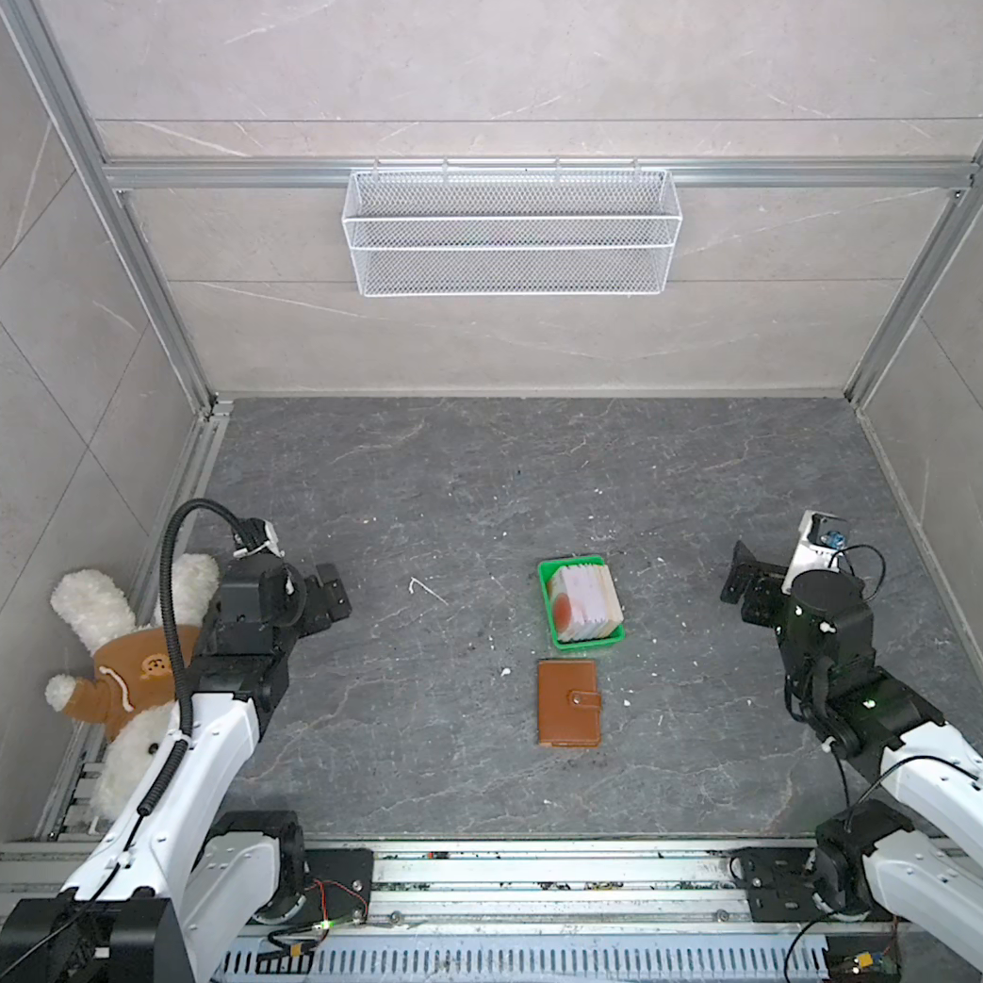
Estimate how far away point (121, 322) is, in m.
1.020
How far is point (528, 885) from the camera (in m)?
0.765
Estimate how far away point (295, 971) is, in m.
0.729
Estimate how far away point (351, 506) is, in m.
1.083
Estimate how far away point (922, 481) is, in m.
1.115
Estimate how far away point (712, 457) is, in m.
1.146
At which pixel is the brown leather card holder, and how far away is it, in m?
(568, 700), 0.864 m
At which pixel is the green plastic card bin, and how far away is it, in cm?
(546, 568), 97.6 cm
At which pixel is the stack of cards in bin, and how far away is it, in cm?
(584, 598), 92.2 cm
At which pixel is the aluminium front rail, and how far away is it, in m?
(417, 887), 0.762 m
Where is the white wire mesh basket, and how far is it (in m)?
(395, 245), 0.955 m
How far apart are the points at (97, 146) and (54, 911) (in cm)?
88.0
